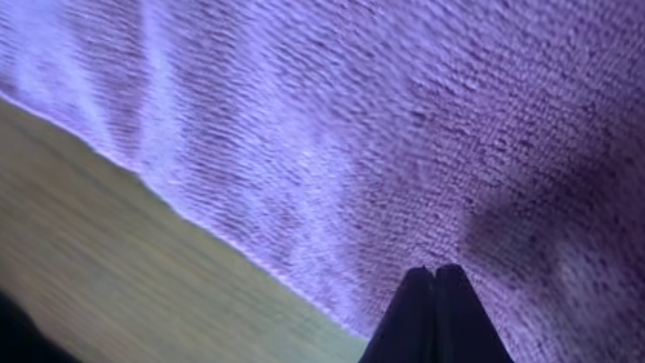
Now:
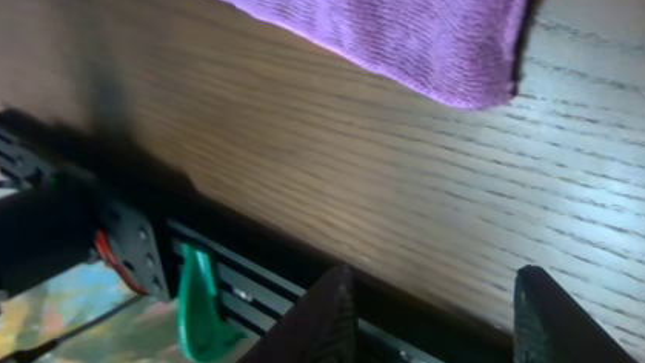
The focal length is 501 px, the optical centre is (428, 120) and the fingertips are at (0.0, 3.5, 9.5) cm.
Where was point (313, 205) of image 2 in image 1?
out of view
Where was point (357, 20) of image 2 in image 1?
[369, 296]
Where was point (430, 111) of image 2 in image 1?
out of view
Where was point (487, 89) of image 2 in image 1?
out of view
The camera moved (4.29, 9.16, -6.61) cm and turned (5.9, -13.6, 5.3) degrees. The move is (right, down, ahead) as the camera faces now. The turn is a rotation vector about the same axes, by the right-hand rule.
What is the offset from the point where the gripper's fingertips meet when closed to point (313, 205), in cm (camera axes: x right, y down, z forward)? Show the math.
In image 1: out of view, so can't triangulate
Estimated depth ≈ 24.4 cm
Right of the camera = (x − centre x) × depth / focal length = (313 − 428) × 24.4 / 501 = -5.6 cm
Down from the camera = (y − centre y) × depth / focal length = (205 − 120) × 24.4 / 501 = 4.1 cm
From the fingertips = (right, down, depth) − fingertips = (-5.6, 4.1, 24.4) − (0.0, 3.5, 9.5) = (-5.6, 0.6, 14.9) cm
If I closed now, would that point be between the fingertips? no
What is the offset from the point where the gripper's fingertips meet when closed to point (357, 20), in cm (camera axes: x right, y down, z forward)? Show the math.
In image 1: (369, 296)
Lens distortion: small
Without the rotation = (369, 296) rotated by (-5.9, 13.6, -5.3) degrees = (508, 357)
Disparity in y = 357 − 20 = 337 px
Pixels from centre = 357 − 120 = 237 px
Depth = (focal length × move down − pixels from centre × move ahead) / disparity = (501 × 9.16 − 237 × (-6.61)) / 337 = (4589.16 − (-1566.57)) / 337 = 6155.73 / 337 = 18.3 cm
Right of the camera = (x − centre x) × depth / focal length = (357 − 428) × 18.3 / 501 = -2.6 cm
Down from the camera = (y − centre y) × depth / focal length = (20 − 120) × 18.3 / 501 = -3.7 cm
From the fingertips = (right, down, depth) − fingertips = (-2.6, -3.7, 18.3) − (0.0, 3.5, 9.5) = (-2.6, -7.2, 8.8) cm
If I closed now, would that point be between the fingertips? no
